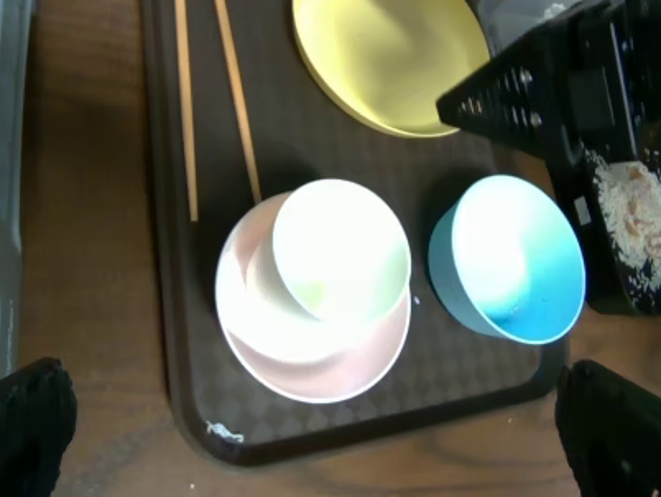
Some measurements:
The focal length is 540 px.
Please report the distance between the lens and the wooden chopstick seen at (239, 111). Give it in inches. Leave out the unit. 14.5
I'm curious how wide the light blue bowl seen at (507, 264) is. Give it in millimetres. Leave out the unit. 120
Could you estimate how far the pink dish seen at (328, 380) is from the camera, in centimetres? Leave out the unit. 31.8
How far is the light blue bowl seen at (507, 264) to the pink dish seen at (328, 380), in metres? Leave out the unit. 0.181
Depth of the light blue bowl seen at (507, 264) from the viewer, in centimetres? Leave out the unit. 41.5
